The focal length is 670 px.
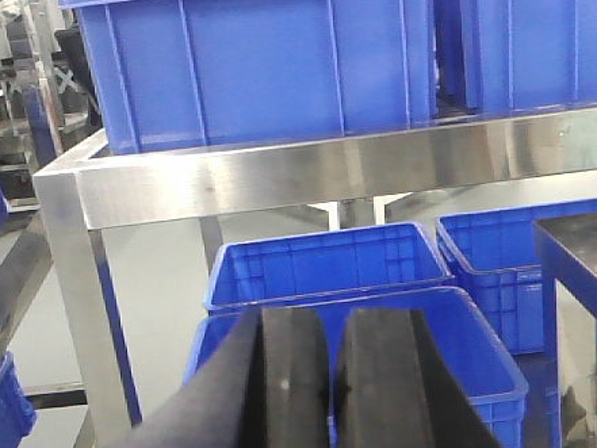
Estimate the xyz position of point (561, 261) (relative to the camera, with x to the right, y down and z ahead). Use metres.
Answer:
(0.226, 0.033, 0.575)

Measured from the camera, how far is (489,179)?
0.618 m

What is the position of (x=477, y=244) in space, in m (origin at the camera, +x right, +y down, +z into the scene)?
(0.363, 0.041, 1.352)

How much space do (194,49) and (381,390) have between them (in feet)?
1.895

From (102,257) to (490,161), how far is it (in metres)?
0.374

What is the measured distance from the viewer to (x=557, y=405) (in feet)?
2.034

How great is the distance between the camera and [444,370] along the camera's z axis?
98 mm

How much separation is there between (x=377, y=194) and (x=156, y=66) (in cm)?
24.1

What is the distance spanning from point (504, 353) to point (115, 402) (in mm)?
493

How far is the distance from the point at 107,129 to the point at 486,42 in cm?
37.9

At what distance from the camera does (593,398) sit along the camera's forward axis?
0.620m

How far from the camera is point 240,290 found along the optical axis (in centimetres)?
139.6

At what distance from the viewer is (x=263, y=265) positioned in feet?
4.568

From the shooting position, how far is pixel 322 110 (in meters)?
0.643

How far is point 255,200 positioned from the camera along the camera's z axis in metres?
0.617

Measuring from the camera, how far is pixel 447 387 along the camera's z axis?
0.307 ft

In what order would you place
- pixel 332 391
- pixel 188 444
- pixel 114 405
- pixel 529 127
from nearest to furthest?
pixel 188 444, pixel 332 391, pixel 529 127, pixel 114 405

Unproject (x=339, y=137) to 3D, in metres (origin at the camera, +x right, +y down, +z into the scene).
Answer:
(0.038, -0.080, 0.615)

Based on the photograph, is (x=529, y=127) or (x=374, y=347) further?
(x=529, y=127)

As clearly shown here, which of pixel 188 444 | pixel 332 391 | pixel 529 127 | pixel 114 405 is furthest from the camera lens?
pixel 114 405

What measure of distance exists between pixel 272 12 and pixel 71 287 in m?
0.317

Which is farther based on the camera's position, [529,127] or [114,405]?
[114,405]

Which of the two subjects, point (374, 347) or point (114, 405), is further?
point (114, 405)
